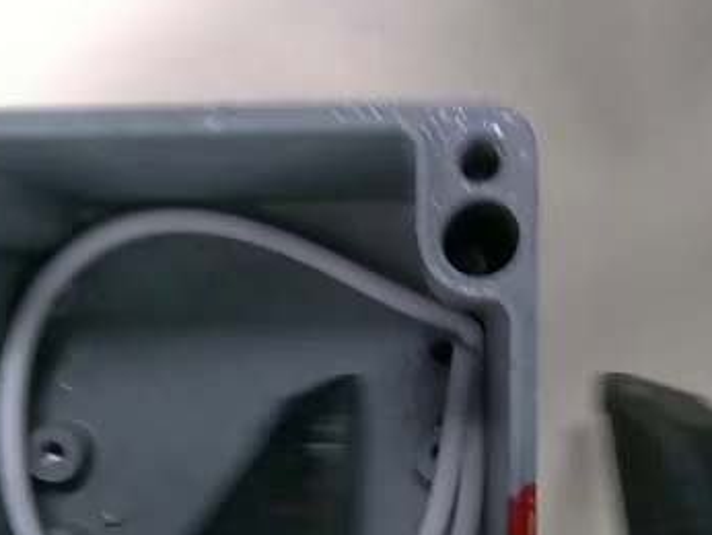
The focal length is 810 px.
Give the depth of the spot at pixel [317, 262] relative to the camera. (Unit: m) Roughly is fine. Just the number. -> 0.10
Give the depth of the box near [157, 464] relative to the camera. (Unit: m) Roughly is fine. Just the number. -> 0.11
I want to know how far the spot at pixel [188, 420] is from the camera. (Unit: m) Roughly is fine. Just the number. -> 0.11
